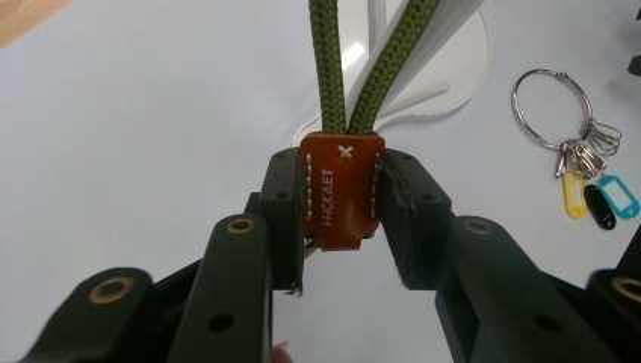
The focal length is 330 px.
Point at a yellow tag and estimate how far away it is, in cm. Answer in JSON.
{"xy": [573, 180], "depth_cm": 31.6}
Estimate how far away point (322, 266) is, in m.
0.258
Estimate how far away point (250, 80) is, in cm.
27.4
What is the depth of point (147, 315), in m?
0.059
